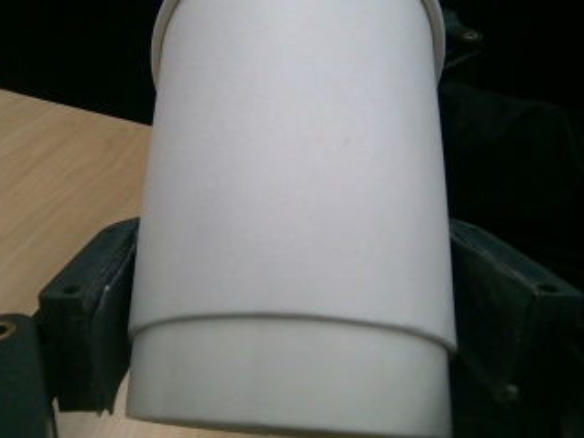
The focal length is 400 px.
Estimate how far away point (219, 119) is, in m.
0.07
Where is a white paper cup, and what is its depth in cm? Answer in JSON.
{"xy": [292, 333], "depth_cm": 5.7}
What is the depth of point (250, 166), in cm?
6.1
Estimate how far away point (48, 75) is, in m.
1.25
